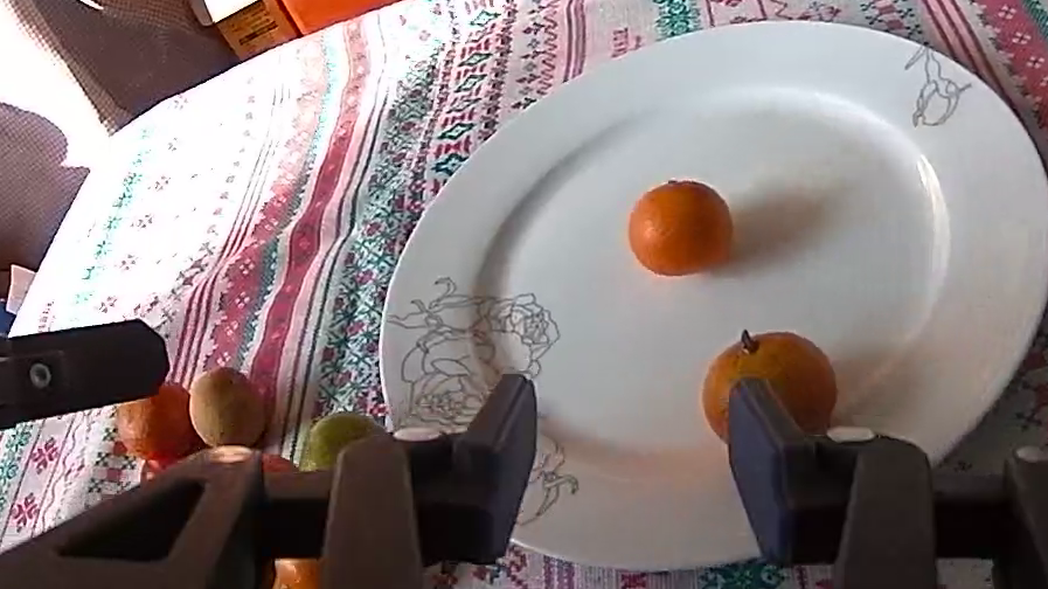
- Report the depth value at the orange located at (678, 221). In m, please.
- 0.247 meters
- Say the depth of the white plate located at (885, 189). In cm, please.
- 25.4 centimeters
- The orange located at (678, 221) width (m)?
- 0.030 meters
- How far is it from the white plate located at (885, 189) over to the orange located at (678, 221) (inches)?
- 2.5 inches
